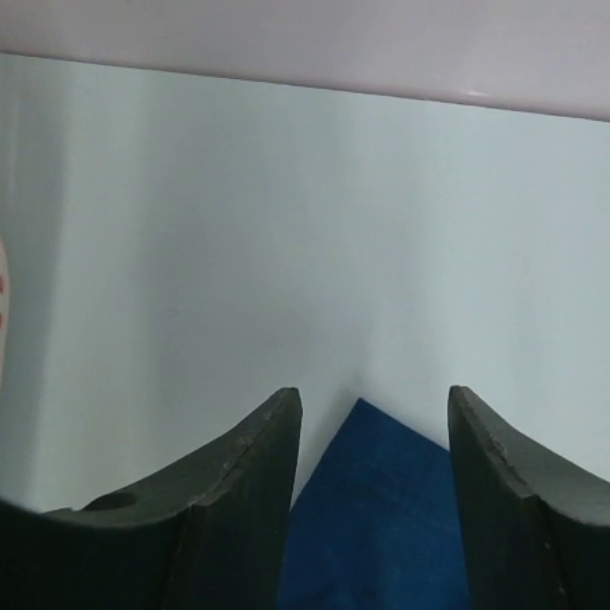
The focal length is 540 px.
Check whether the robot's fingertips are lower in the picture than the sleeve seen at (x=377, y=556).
no
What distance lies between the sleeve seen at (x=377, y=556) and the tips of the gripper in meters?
0.065 m
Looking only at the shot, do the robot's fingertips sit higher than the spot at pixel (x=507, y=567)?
yes
